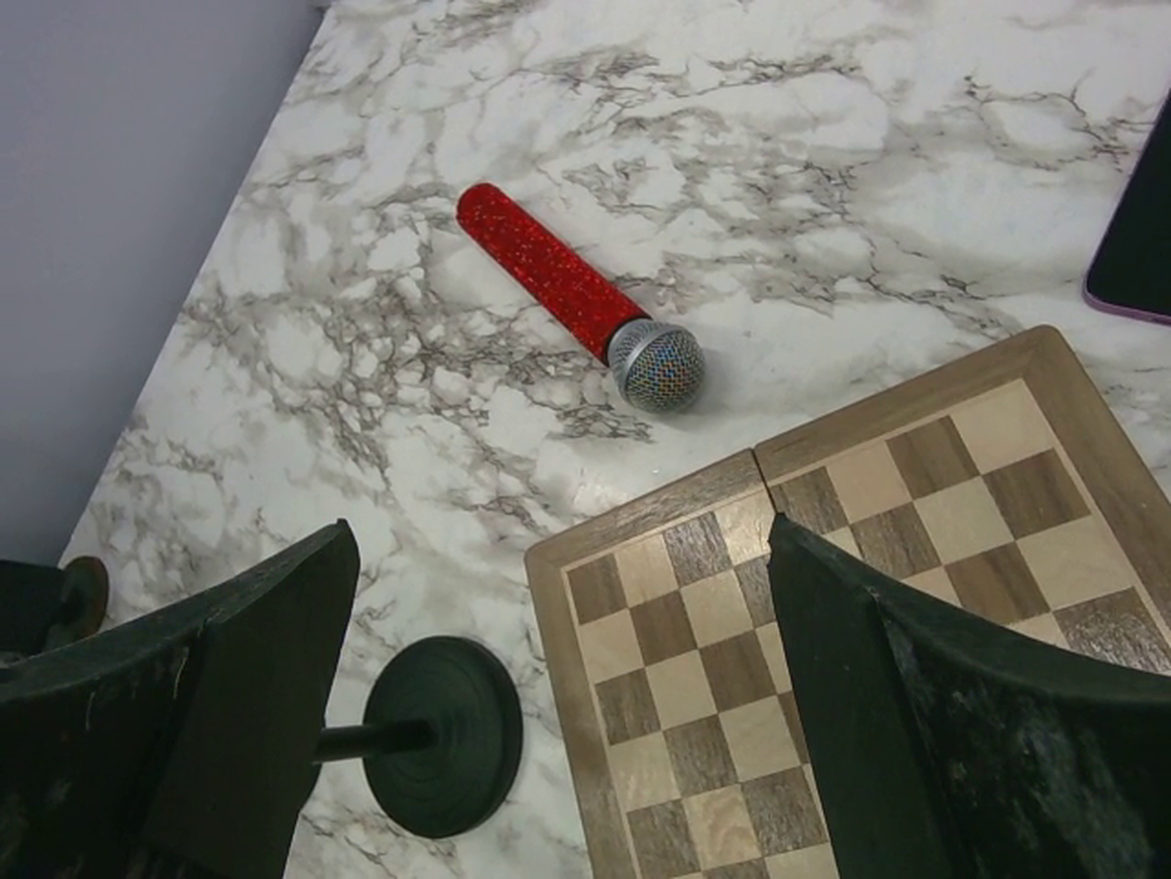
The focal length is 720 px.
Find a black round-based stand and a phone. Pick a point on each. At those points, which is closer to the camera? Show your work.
Black round-based stand: at (436, 740), depth ≈ 40.8 cm
Phone: at (1128, 282), depth ≈ 31.8 cm
Depths: 31.8 < 40.8
Answer: phone
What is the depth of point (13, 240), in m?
0.628
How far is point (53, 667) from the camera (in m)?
0.081
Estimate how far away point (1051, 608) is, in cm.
28.4
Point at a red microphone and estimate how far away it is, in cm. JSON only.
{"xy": [652, 358], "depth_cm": 37.7}
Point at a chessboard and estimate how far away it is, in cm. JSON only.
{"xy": [985, 480], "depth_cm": 30.8}
